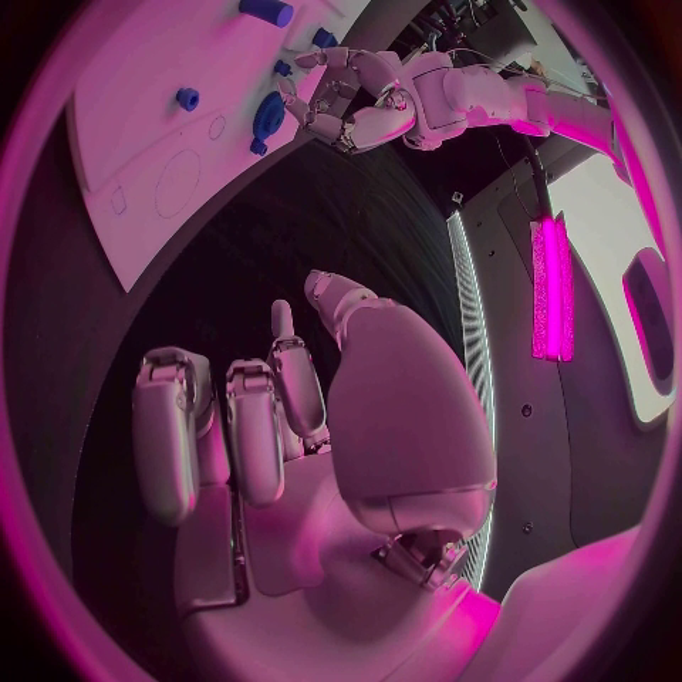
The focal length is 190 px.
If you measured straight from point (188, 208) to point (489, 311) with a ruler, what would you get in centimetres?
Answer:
Approximately 222 cm.
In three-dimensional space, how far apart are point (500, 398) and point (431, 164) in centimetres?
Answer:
Approximately 255 cm.
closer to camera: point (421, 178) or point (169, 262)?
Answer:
Point (169, 262).
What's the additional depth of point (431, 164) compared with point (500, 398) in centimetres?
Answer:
Approximately 88 cm.
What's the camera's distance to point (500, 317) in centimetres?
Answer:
Approximately 144 cm.
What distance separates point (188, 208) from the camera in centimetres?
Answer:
Approximately 17 cm.
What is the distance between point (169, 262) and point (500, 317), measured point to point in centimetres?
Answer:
Approximately 219 cm.
